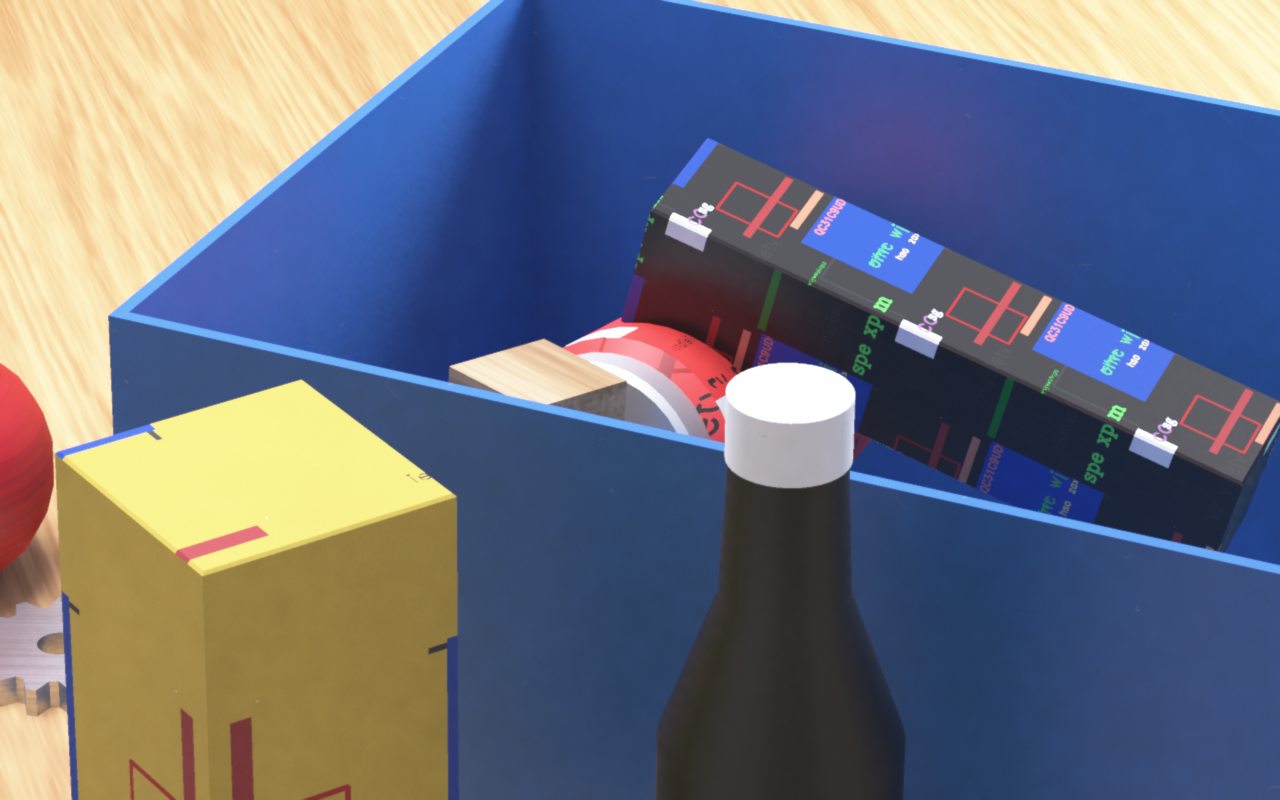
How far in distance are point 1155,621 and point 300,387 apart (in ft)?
0.715

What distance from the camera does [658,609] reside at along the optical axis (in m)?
1.315

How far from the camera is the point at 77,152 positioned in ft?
6.036

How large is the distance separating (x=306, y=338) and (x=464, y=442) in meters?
0.150

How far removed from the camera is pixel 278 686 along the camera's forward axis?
1.186 m

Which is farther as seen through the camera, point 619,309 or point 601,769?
point 619,309

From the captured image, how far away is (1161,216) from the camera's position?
4.920ft

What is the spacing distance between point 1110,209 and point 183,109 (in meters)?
0.482

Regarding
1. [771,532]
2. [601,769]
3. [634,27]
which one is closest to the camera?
[771,532]

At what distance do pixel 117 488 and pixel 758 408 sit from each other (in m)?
0.152

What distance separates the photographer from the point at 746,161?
4.719ft

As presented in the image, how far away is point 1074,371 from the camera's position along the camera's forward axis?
140.1 centimetres

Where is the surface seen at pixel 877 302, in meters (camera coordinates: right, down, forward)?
(0.066, -0.027, 1.405)

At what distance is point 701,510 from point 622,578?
0.033 m

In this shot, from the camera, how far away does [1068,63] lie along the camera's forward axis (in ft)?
6.297

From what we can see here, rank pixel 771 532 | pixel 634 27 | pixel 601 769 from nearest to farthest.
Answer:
pixel 771 532
pixel 601 769
pixel 634 27

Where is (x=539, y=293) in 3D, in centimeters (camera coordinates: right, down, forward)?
(-3.2, -3.4, 160.4)

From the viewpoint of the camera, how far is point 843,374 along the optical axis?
1419 millimetres

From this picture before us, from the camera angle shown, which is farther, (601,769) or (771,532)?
(601,769)

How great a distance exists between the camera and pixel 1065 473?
1406 mm

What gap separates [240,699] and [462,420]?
0.512 feet

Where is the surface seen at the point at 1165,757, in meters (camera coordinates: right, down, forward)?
(0.131, 0.089, 1.269)
